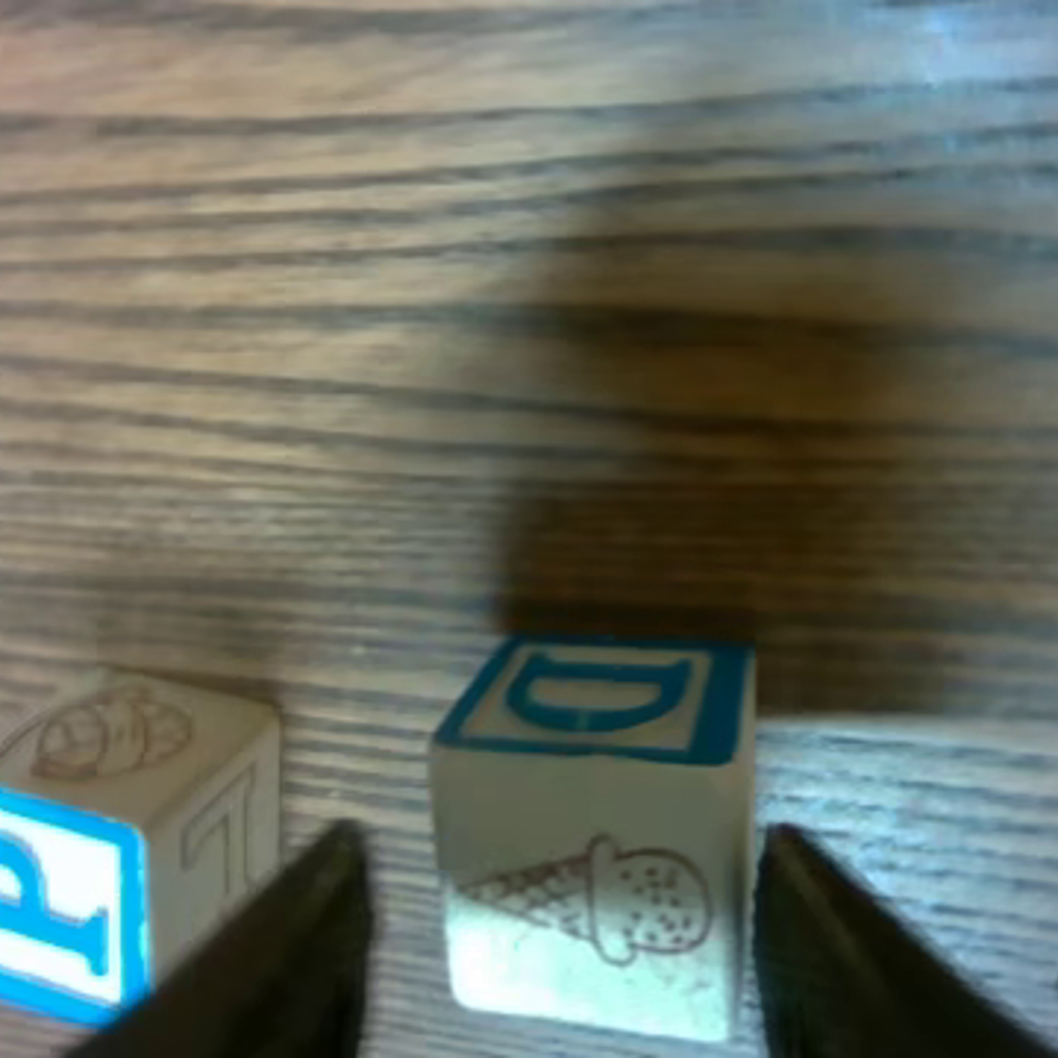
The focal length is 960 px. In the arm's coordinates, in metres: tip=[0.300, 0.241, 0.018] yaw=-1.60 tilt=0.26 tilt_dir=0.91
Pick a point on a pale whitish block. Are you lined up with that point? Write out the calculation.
Pale whitish block: at (598, 736)
Going straight down, the gripper lands at: (556, 875)
Offset right in the picture ≈ 0.004 m
Offset up in the picture ≈ 0.015 m
Picture right, in the arm's axes = (cos(yaw), sin(yaw)) = (cos(-1.60), sin(-1.60)) = (-0.029, -1.000)
Picture up, in the arm's axes = (-sin(yaw), cos(yaw)) = (1.000, -0.029)
Move = offset right × picture right + offset up × picture up = 0.004 × (-0.029, -1.000) + 0.015 × (1.000, -0.029) = (0.015, -0.004) m
Target = tip + move = (0.300, 0.241) + (0.015, -0.004) = (0.315, 0.237) m
Distance to move = √(0.015² + (-0.004)²) = 0.016 m
Lined up (within 0.02 m)? 0.016 < 0.02, so yes
